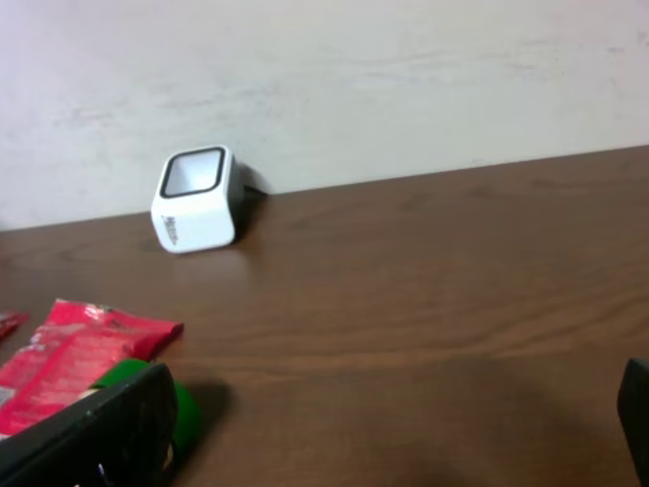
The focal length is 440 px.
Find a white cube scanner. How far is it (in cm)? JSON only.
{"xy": [199, 191], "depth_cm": 49.3}
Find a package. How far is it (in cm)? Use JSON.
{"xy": [91, 336], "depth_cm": 34.0}
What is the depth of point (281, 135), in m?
0.58
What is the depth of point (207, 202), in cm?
48.3
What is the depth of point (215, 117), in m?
0.57
